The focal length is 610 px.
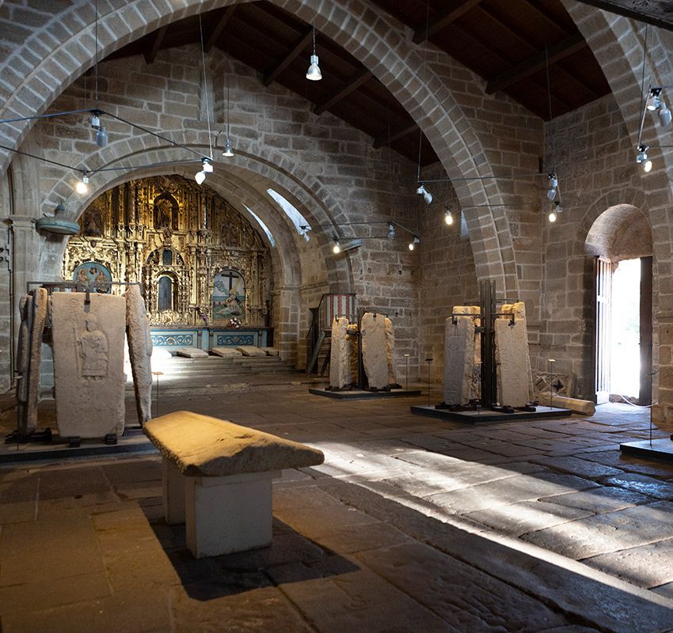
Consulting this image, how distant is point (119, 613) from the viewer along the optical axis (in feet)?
7.25

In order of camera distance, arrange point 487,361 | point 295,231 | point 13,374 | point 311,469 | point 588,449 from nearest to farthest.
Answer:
point 311,469
point 588,449
point 487,361
point 13,374
point 295,231

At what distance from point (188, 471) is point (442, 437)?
3904 millimetres

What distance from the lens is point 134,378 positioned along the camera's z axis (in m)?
5.47

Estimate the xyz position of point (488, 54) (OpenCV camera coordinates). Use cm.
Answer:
(236, -406, 945)

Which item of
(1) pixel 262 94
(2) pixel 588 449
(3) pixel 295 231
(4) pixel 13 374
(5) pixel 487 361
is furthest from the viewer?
(3) pixel 295 231

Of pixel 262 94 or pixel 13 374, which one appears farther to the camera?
pixel 262 94

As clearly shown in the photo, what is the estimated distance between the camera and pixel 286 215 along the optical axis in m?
14.4

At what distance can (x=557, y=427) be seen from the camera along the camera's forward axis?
688 centimetres

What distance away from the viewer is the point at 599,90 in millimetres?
9047

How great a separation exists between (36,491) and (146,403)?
159cm

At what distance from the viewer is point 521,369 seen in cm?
765

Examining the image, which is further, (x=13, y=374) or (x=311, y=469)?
(x=13, y=374)

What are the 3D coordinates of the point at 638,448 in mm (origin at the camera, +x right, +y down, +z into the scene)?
(2579, 1125, 5215)

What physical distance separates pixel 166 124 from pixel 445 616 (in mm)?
10236

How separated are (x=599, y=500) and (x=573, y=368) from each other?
5947mm

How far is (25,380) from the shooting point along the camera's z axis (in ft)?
16.9

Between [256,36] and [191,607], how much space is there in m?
10.4

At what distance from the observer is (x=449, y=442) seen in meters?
5.82

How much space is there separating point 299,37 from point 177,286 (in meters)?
7.66

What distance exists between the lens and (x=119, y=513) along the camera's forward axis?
344cm

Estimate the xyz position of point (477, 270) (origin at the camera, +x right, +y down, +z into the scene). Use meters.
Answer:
(2.37, -0.78, 10.25)
